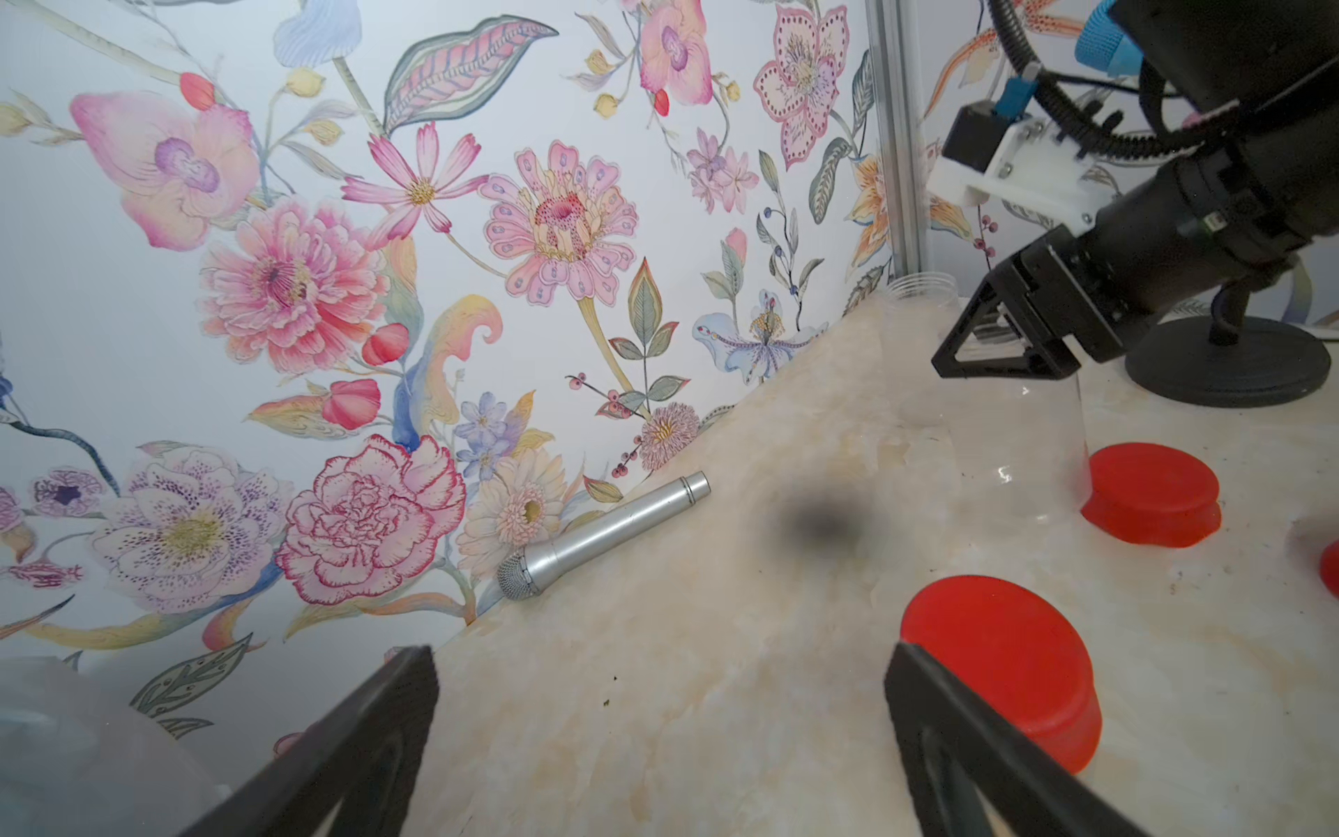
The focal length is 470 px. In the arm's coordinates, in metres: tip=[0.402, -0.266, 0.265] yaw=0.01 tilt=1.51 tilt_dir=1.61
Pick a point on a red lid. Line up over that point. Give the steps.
Red lid: pixel (978, 620)
Where the gripper would land: below the picture
Gap right in the picture ≈ 0.096 m
Gap up in the picture ≈ 0.071 m
Picture right, in the arm's axes = (cos(yaw), sin(yaw)) = (cos(0.01), sin(0.01)) = (1.000, 0.010)
Picture up, in the arm's axes = (-sin(yaw), cos(yaw)) = (-0.010, 1.000)
Move = gap right * picture right + gap up * picture up = 0.096 * (1.000, 0.010) + 0.071 * (-0.010, 1.000) = (0.095, 0.072) m
New position = tip + move = (0.402, -0.266) + (0.095, 0.072) = (0.497, -0.194) m
Length of the move = sqrt(0.095^2 + 0.072^2) = 0.119 m
Already lined up (within 0.02 m)? 0.119 >= 0.02, so no
